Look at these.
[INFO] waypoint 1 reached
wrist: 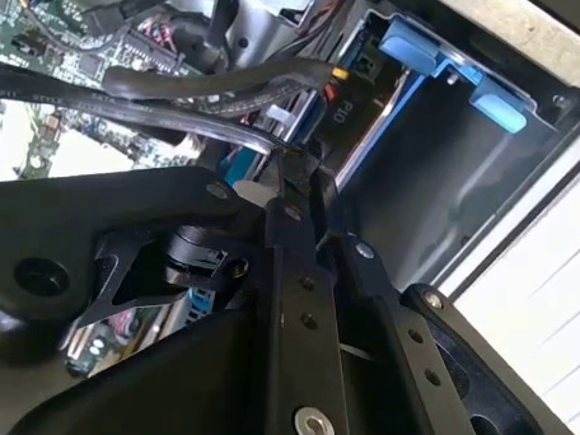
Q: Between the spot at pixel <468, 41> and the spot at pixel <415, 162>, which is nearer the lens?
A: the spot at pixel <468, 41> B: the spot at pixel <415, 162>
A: A: the spot at pixel <468, 41>
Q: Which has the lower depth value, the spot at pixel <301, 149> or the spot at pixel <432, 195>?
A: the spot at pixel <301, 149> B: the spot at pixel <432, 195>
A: A: the spot at pixel <301, 149>
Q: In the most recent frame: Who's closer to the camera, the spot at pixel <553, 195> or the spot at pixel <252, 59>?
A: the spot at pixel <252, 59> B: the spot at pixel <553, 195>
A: B: the spot at pixel <553, 195>
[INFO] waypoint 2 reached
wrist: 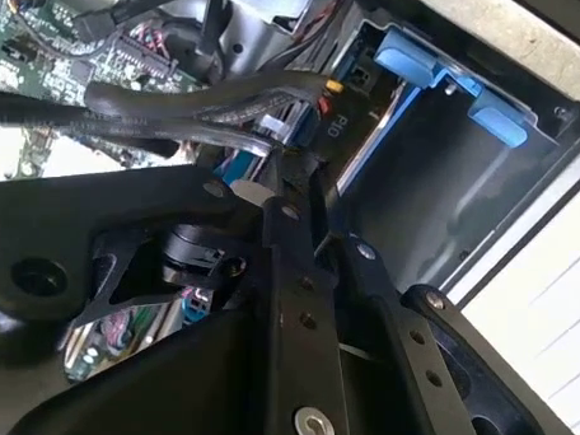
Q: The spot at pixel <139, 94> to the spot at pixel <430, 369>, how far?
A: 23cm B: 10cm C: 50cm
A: B: 10cm
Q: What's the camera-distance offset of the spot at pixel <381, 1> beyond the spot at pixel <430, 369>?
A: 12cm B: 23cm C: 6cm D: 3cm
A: C: 6cm
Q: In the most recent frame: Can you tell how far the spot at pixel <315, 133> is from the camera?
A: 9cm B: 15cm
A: B: 15cm
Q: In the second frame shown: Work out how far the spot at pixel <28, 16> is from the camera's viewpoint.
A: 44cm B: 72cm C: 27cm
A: C: 27cm
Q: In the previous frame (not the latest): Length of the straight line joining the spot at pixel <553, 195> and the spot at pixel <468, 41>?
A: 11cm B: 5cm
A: B: 5cm
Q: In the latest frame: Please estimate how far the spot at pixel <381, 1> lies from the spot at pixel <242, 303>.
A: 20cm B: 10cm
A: B: 10cm
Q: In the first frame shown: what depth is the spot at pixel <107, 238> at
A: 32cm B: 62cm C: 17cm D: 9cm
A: D: 9cm
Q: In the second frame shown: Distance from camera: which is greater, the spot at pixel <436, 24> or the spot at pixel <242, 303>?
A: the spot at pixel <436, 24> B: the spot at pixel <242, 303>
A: A: the spot at pixel <436, 24>
